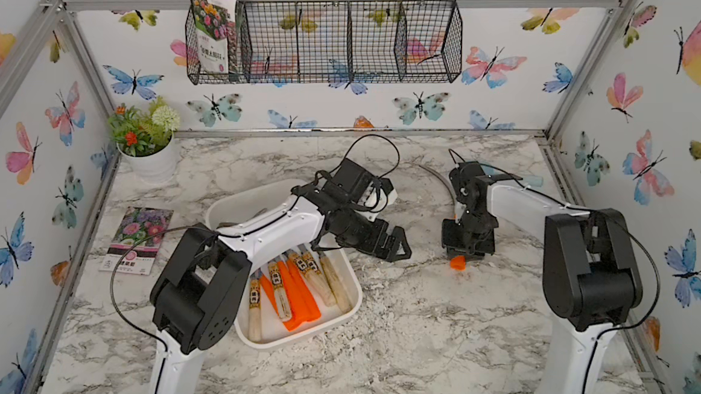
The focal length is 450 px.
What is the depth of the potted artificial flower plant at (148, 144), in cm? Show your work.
Edges: (140, 109), (156, 180)
Physical size ≈ 18.0 cm
Size in the image = √((156 - 140)² + (180 - 109)²) = 73 px
Depth = focal length × physical size / size in the image = 450 × 18.0 / 73 = 111.0 cm
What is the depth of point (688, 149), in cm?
81.3
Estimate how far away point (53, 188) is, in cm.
101.0
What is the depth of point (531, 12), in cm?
101.5
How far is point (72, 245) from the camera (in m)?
1.052
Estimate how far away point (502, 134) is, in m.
1.252
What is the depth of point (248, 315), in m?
0.897
